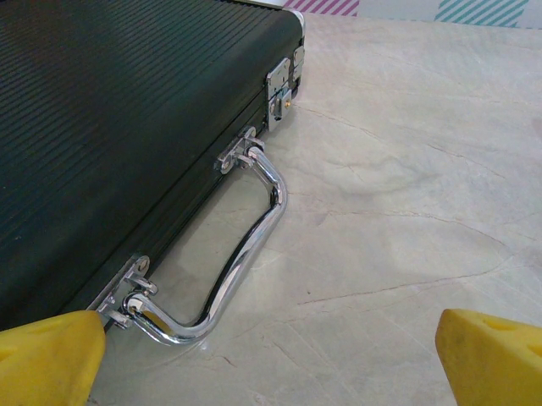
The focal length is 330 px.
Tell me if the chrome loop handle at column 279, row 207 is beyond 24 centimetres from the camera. No.
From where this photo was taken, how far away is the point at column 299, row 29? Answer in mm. 206 millimetres.
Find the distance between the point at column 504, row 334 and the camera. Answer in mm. 73 millimetres.
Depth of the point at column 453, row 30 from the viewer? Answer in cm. 34.1 centimetres.
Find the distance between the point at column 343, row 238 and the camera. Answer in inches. 7.1 inches.
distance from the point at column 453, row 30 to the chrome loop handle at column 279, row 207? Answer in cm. 30.4 centimetres.
